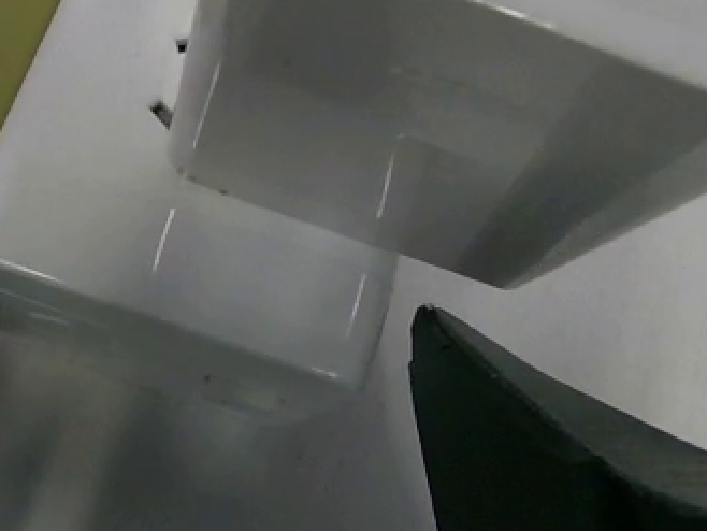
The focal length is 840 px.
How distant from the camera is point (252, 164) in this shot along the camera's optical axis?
10.2cm

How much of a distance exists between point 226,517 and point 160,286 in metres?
0.07

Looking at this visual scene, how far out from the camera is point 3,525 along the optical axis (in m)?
0.15

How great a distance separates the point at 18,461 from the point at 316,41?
11.2cm

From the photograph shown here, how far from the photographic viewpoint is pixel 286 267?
11.3cm

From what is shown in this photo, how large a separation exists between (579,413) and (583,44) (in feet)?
0.16

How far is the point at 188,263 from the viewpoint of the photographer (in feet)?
0.36

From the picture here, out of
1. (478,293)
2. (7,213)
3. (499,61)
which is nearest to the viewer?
(499,61)

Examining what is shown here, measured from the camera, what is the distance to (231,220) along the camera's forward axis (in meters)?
0.11

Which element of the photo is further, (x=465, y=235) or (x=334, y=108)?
(x=465, y=235)

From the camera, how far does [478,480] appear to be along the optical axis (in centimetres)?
11.3

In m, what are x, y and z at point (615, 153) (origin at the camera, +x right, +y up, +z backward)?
(0.024, 0.010, -0.081)

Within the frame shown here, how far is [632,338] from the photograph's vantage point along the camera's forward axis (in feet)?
0.65

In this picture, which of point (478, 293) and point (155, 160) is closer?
point (155, 160)

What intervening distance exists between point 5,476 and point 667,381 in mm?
140

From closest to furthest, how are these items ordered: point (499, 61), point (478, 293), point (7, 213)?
point (499, 61), point (7, 213), point (478, 293)

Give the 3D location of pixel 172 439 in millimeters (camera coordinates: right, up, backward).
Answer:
(-35, -34, -161)

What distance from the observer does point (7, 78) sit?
0.388ft

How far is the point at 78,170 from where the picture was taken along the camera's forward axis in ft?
0.36

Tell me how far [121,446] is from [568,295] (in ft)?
0.34

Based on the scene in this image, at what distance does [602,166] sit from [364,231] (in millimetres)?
37

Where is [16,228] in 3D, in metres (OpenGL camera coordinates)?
(-0.044, 0.005, -0.105)
